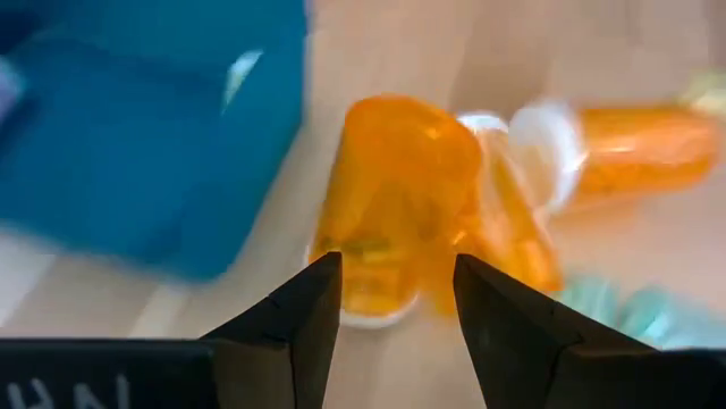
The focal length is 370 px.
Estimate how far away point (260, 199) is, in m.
0.163
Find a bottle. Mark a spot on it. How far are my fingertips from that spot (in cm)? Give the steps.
Where the fingertips would meet: pixel (400, 272), depth ≈ 11.0 cm
Bottle: pixel (601, 155), depth ≈ 13.9 cm
Ahead = object depth - fingertip depth = 13.9 - 11.0 = 2.9 cm
Right of the fingertips ≈ 8.0 cm
Down from the fingertips ≈ -3.9 cm
Total distance = √(ahead² + right² + down²) = √(2.9² + 8.0² + (-3.9)²) = 9.4 cm
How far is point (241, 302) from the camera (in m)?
0.146
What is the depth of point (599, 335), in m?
0.061
